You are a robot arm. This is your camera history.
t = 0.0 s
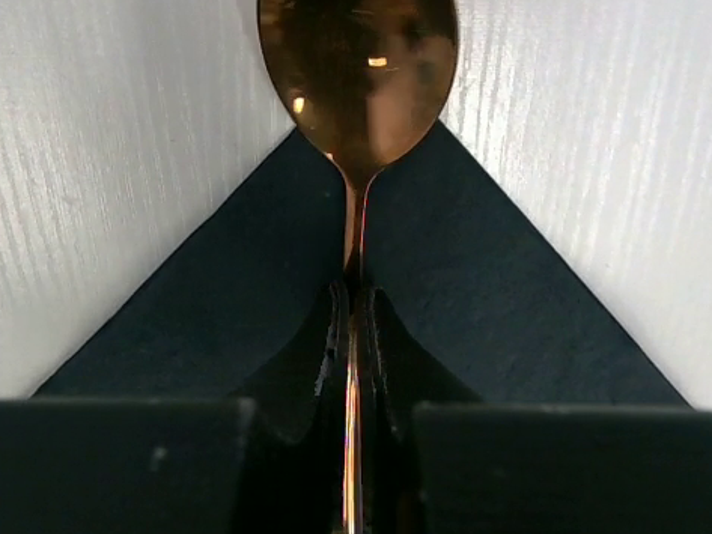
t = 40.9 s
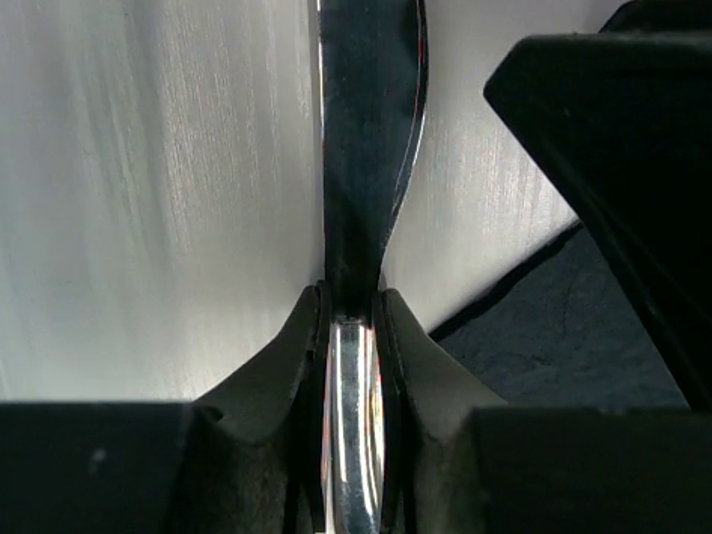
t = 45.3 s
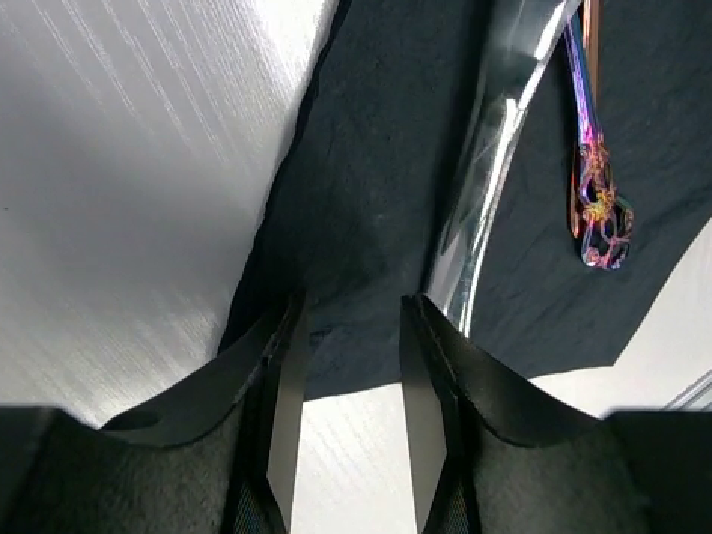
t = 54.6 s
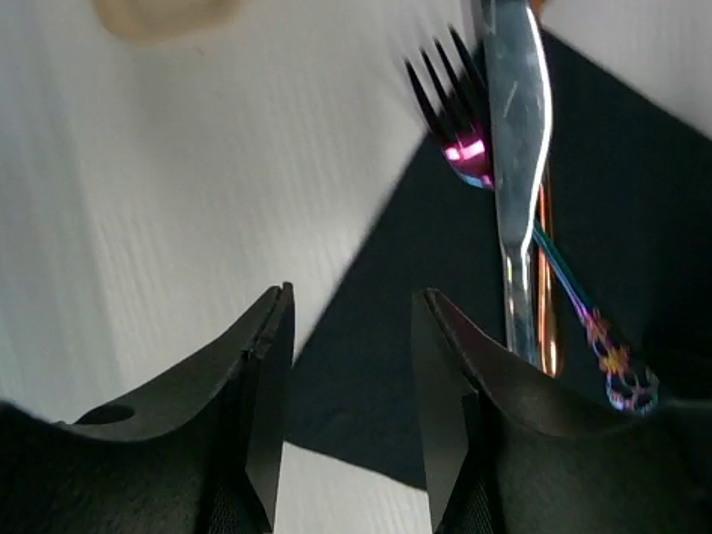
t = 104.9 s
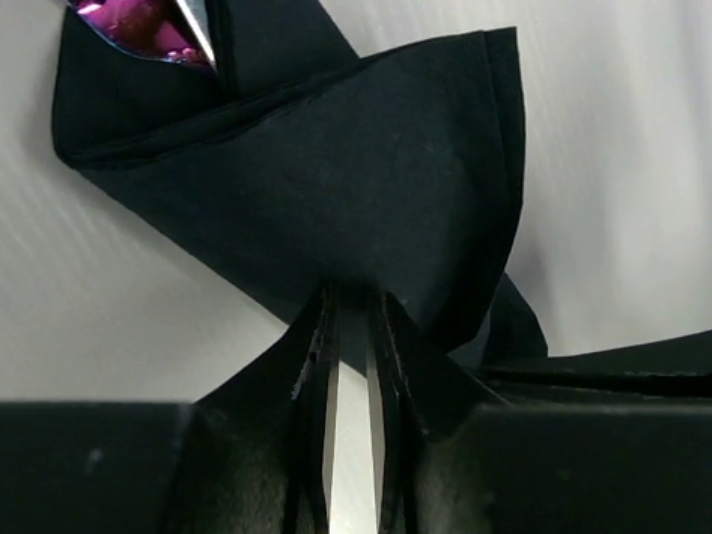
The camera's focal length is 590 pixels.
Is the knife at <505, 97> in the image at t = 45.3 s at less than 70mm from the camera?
nope
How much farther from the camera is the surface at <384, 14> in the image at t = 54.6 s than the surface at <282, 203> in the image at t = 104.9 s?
59mm
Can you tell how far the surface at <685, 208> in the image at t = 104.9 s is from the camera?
261mm
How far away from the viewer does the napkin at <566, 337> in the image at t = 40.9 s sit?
163mm
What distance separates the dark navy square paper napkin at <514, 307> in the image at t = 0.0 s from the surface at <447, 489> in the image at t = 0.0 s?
135mm
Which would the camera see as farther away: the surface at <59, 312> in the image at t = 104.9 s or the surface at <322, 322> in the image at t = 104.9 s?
the surface at <59, 312> in the image at t = 104.9 s
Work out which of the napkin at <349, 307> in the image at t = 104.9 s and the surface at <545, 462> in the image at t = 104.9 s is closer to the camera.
the surface at <545, 462> in the image at t = 104.9 s
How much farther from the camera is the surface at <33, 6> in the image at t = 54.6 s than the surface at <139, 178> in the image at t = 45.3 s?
87mm
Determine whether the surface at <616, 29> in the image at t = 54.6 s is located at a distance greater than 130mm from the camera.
yep
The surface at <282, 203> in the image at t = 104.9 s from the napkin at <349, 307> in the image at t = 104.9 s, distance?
35mm
